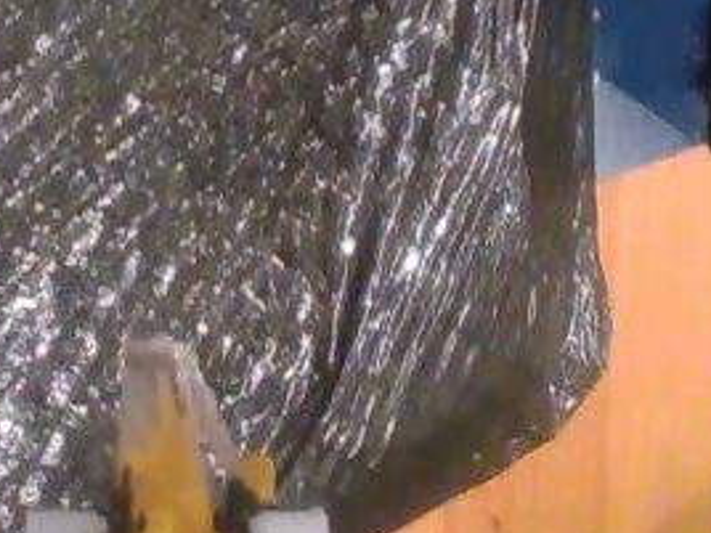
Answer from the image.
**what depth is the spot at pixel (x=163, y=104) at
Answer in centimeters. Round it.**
30 cm

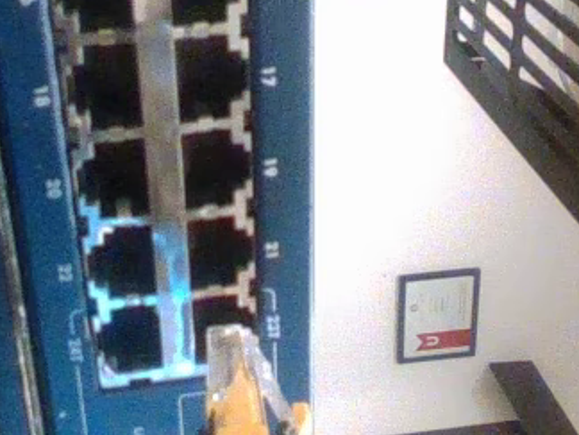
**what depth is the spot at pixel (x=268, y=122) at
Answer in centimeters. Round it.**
15 cm

